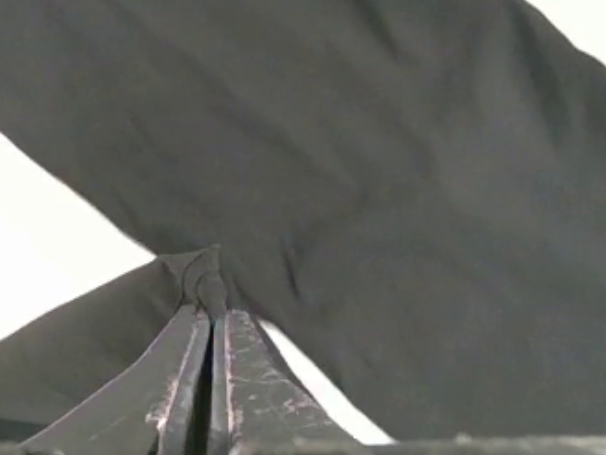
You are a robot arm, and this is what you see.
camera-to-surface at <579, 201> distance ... 40.6 centimetres
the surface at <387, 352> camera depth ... 37.0 centimetres
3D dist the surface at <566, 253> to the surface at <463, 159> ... 7.5 centimetres
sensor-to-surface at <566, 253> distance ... 39.6 centimetres
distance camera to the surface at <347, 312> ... 37.0 centimetres
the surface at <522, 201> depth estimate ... 39.5 centimetres
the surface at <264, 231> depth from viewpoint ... 37.1 centimetres
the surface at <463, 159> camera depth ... 39.1 centimetres
